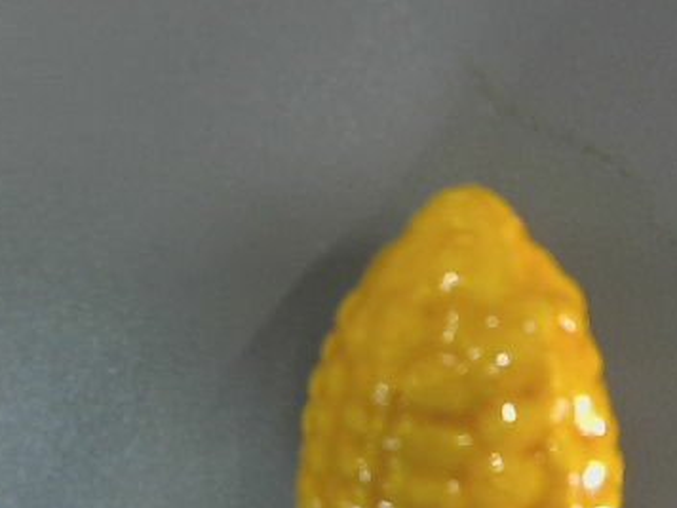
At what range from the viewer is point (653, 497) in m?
0.133

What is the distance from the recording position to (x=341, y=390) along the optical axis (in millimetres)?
108

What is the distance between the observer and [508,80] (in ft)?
0.375

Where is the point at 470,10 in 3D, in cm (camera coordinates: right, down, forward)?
(1.7, -3.1, 11.2)

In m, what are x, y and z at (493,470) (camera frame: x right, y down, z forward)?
(0.018, 0.025, 0.100)

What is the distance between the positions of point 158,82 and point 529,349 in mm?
60

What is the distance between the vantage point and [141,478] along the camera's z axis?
143 mm

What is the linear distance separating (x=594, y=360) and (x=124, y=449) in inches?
3.01

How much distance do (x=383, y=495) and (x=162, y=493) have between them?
53 mm

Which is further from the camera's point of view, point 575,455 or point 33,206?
point 33,206

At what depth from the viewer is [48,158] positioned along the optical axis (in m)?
0.126

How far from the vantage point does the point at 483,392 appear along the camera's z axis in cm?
10.0

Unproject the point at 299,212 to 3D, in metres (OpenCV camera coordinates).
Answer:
(-0.005, -0.006, 0.124)

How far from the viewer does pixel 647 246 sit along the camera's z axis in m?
0.120

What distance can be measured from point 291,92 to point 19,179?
4.2cm

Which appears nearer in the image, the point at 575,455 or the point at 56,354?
the point at 575,455

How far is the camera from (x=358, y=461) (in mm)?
106

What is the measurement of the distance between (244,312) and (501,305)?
0.043 m

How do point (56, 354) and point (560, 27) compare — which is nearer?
point (560, 27)

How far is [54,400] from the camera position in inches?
5.49

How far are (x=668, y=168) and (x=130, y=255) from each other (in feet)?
0.249
